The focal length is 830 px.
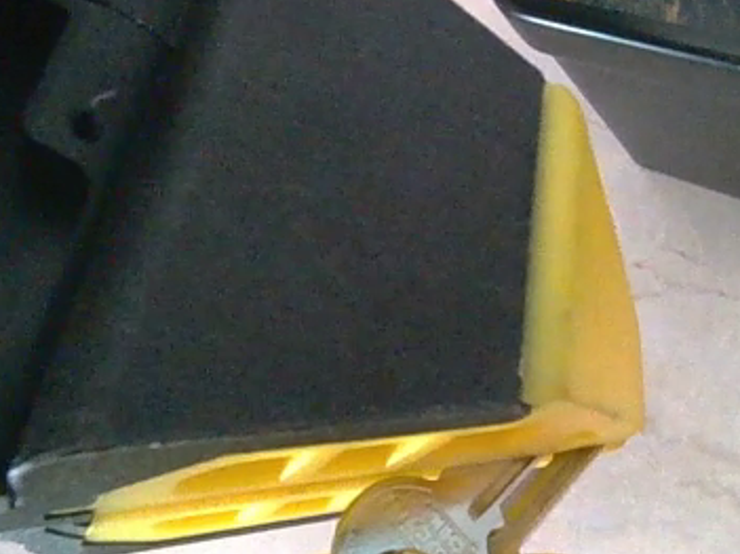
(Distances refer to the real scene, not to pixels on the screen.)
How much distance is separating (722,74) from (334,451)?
0.327ft

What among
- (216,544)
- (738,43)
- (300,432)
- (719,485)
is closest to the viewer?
(300,432)

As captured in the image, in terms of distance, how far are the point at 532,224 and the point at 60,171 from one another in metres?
0.039

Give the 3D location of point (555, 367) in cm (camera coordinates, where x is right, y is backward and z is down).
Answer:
(1.5, -6.7, 0.7)

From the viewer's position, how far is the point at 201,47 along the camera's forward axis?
68 mm

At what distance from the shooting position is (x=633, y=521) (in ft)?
0.644

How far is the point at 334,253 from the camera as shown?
0.063 m

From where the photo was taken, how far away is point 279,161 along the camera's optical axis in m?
0.064

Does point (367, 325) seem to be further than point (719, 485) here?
No

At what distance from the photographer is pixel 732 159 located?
0.560 ft

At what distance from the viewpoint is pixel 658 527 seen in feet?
0.633

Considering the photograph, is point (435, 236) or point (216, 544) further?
point (216, 544)

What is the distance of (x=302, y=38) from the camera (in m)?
0.070

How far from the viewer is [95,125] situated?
0.066 meters

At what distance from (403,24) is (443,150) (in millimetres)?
13

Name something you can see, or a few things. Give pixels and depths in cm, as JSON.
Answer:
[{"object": "key", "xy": [418, 521], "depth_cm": 8.2}]

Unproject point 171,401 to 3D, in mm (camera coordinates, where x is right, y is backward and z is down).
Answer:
(-13, -54, 8)

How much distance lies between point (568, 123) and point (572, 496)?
0.488 ft
